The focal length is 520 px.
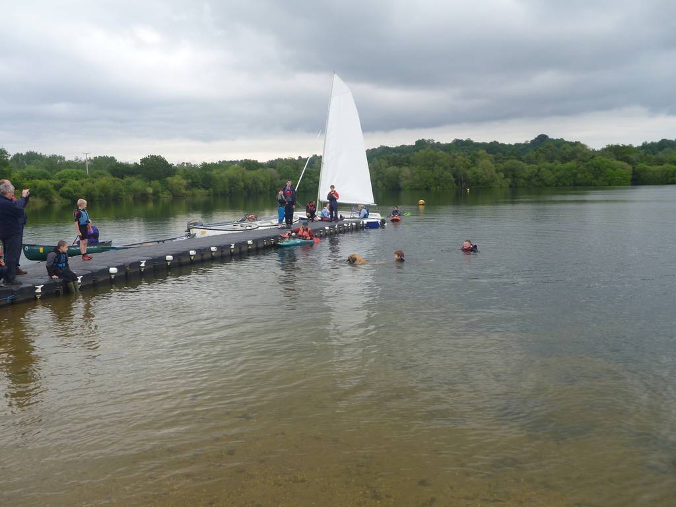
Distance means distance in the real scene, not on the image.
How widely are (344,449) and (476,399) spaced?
2436 mm

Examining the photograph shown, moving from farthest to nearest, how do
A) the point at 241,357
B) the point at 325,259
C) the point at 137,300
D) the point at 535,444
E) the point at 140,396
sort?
the point at 325,259, the point at 137,300, the point at 241,357, the point at 140,396, the point at 535,444

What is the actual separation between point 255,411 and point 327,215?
26372mm

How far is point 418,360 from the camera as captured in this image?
9320mm

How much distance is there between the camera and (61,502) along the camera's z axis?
5305 millimetres

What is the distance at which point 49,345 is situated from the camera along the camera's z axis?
410 inches

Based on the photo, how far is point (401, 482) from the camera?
18.4 feet

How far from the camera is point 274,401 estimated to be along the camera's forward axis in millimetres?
7645

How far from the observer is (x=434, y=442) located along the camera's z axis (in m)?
6.46

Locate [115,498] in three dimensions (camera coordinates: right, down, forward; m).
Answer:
(-2.31, 2.55, 5.36)

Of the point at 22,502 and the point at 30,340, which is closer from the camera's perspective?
the point at 22,502

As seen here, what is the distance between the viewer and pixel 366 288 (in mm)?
15547

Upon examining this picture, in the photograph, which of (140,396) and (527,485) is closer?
(527,485)

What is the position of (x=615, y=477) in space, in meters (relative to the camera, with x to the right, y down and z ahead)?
(3.08, 2.48, 5.71)

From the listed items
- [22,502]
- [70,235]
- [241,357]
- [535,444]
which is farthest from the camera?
[70,235]

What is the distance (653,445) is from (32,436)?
7.85 metres

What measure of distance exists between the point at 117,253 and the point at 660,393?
18320mm

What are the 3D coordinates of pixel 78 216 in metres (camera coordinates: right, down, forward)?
(-9.22, -1.33, 18.34)

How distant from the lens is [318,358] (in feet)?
31.0

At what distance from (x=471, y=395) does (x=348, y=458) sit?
8.48 feet

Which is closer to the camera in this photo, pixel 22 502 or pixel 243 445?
pixel 22 502

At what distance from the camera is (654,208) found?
4703cm

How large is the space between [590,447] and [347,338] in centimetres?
526
